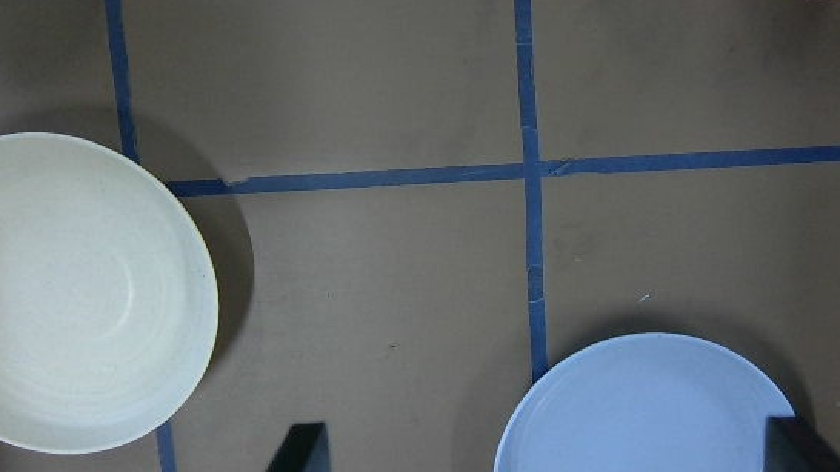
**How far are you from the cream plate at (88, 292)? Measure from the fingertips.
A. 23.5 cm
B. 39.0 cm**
B.

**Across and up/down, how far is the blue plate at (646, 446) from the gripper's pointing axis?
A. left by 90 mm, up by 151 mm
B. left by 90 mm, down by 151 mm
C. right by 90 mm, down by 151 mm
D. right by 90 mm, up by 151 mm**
C.

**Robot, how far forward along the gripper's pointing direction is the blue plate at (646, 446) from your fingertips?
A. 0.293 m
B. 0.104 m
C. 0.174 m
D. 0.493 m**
A.

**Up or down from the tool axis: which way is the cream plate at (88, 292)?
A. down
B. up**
A.

